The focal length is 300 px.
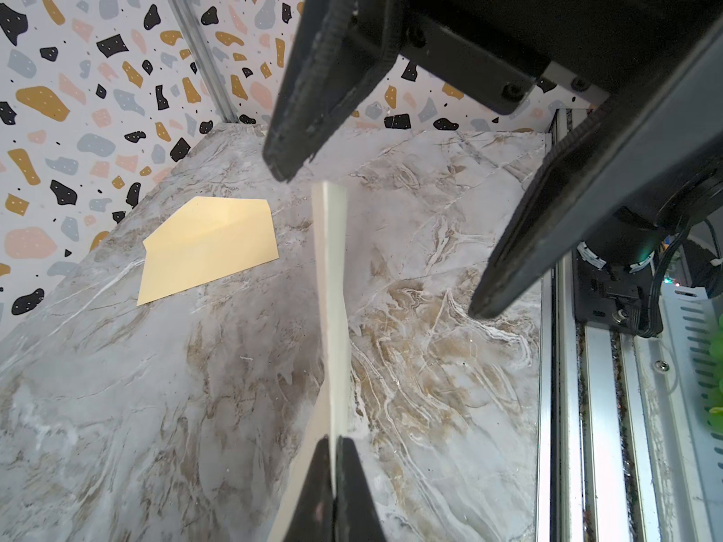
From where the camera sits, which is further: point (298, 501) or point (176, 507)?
point (176, 507)

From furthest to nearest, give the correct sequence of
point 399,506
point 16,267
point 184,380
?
point 16,267, point 184,380, point 399,506

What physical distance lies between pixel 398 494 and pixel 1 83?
0.704 metres

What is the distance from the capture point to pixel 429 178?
0.510 m

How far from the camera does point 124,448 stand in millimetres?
302

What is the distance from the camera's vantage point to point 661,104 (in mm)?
65

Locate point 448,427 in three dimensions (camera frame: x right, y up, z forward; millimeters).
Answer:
(81, -140, 289)

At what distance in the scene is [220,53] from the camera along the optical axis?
26.80 inches

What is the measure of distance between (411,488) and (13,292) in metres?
0.635

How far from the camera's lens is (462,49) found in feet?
0.367

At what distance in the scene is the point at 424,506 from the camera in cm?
25.4

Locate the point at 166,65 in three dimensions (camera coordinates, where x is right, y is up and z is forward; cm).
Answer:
(-40.8, 39.7, 61.9)

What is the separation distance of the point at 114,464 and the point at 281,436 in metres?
0.185

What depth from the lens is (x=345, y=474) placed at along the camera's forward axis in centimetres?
7.4

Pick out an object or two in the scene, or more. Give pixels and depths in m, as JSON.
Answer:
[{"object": "tan envelope", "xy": [212, 249], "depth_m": 0.472}]

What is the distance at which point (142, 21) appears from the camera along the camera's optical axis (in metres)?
0.562

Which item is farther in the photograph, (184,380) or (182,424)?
(184,380)

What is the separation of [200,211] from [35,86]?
0.287m
